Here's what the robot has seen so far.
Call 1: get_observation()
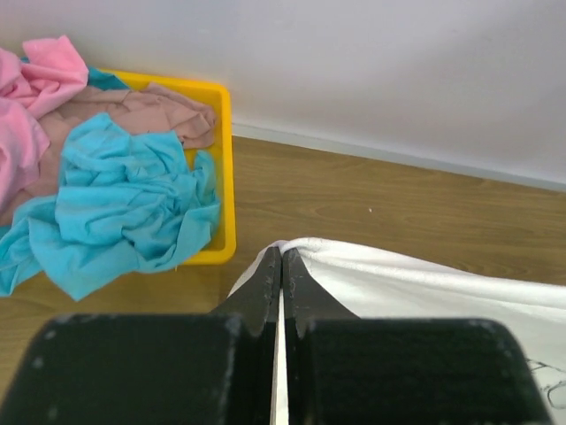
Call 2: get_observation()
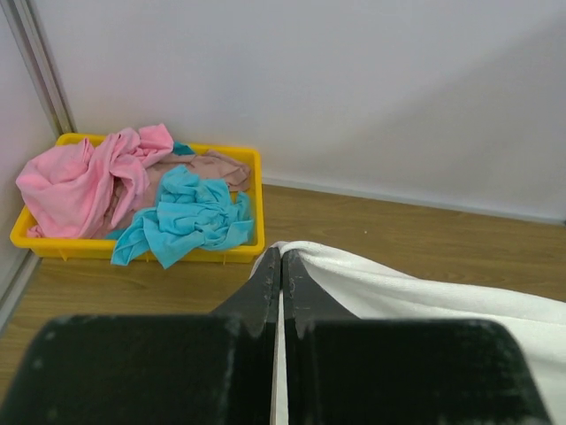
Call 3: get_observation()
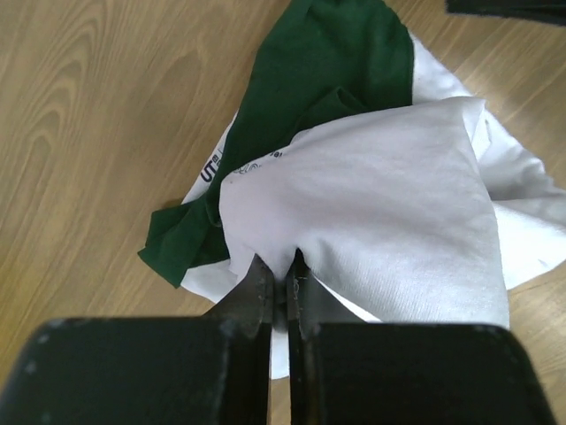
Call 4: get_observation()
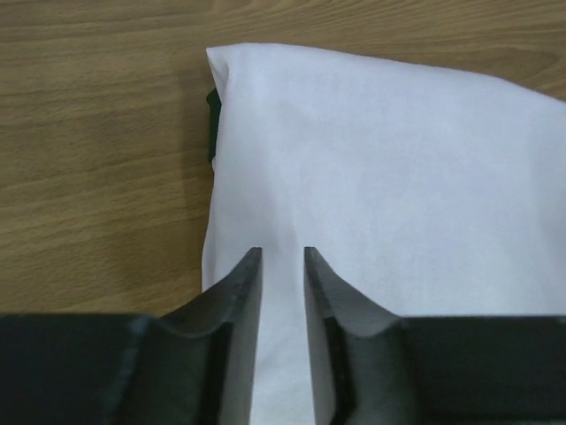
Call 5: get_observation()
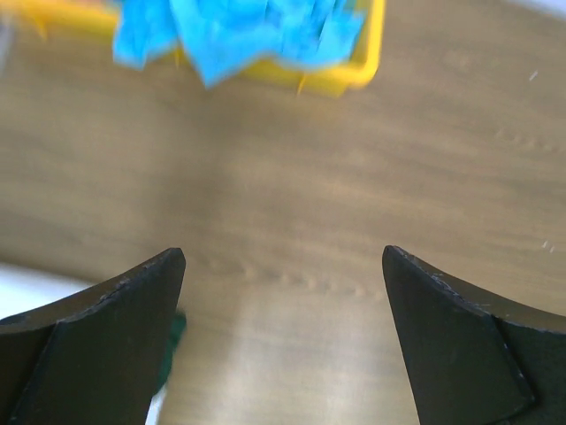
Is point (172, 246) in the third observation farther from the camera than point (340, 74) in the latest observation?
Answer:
no
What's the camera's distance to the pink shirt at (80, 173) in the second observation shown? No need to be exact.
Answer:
about 52 cm
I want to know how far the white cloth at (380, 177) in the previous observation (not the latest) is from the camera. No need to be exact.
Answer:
about 19 cm
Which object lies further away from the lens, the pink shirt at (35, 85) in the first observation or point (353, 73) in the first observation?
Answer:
point (353, 73) in the first observation
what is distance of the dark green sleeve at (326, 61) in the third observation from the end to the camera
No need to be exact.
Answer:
about 22 cm
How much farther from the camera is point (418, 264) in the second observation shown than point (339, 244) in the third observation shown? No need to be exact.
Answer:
56 cm
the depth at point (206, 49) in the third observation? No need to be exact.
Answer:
about 23 cm
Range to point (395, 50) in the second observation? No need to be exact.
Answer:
about 55 cm
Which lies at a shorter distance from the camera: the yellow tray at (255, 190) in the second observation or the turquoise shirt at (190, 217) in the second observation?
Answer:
the turquoise shirt
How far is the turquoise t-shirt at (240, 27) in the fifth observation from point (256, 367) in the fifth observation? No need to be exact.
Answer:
about 30 cm
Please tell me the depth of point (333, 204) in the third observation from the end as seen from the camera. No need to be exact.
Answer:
about 14 cm
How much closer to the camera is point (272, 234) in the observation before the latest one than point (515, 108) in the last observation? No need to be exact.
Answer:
24 cm
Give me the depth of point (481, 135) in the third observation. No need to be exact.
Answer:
about 20 cm
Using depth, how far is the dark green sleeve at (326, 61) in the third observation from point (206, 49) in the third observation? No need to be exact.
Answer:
about 8 cm
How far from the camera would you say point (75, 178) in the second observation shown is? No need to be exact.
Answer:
about 52 cm
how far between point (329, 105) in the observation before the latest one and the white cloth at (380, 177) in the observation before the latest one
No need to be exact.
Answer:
about 5 cm
